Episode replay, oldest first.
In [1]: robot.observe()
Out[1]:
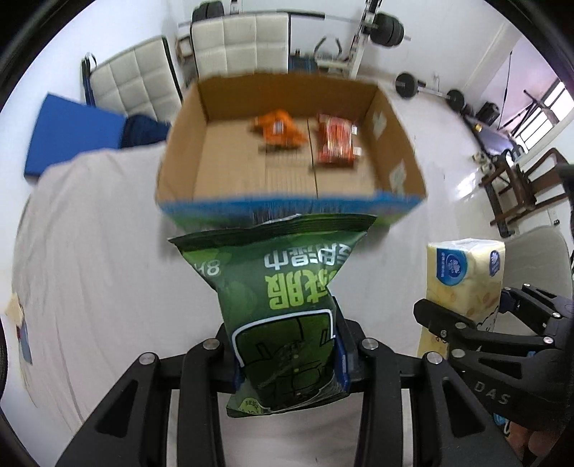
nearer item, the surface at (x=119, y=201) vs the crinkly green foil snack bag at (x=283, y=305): The crinkly green foil snack bag at (x=283, y=305).
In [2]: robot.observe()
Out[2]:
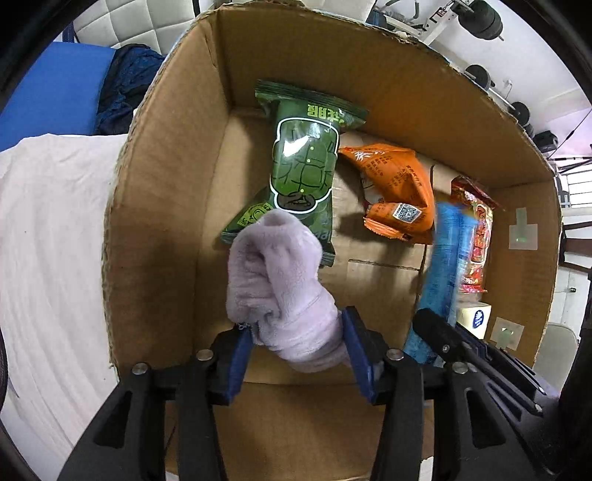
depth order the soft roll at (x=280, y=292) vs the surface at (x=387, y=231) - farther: The surface at (x=387, y=231).
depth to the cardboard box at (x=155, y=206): 85 mm.
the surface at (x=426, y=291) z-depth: 142 mm.
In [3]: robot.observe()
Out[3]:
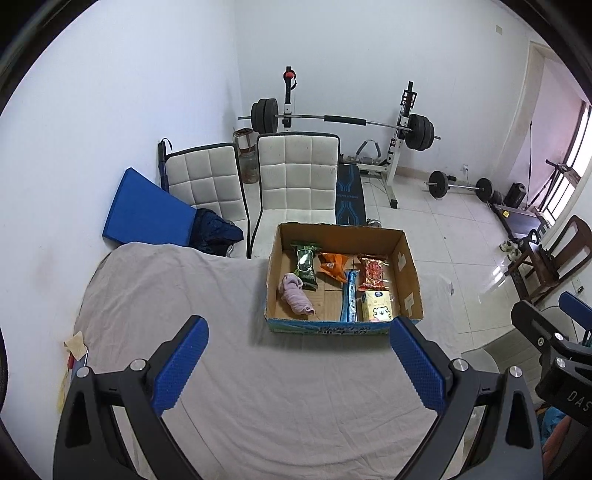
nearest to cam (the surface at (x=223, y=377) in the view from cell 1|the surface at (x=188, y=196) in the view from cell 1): The surface at (x=223, y=377) in the view from cell 1.
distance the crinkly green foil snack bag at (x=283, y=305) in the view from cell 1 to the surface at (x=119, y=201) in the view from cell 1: 406 mm.
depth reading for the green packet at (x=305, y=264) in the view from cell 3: 539 mm.
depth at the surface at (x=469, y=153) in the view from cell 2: 151 mm.
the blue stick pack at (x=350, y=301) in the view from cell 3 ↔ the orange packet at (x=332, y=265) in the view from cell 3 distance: 94 mm.
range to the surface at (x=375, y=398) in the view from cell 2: 58 mm.
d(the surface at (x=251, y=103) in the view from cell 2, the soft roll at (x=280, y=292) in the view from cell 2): 148 mm.
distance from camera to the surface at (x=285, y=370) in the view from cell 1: 73 mm.
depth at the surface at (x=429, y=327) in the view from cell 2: 111 mm.
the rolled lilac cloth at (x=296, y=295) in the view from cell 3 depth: 482 mm.
